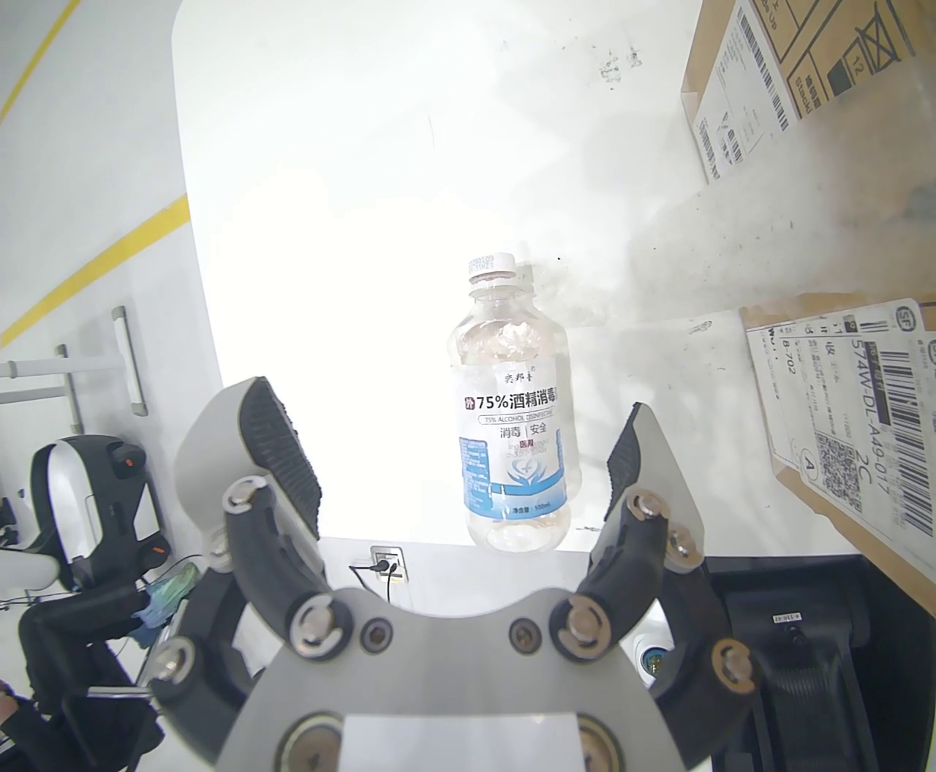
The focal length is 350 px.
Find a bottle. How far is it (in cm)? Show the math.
Location: (508, 354)
Endpoints: (499, 253), (528, 552)
Apparent size = √((528 - 499)² + (552 - 253)²) = 300 px
Real size ≈ 17.3 cm
Distance from the camera = focal length × real size / apparent size = 350 × 17.3 / 300 = 20.2 cm
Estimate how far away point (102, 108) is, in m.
1.287
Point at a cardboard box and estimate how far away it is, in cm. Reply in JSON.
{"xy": [804, 63], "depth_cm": 9.0}
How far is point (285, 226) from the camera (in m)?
0.305
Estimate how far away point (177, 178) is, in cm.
116.8
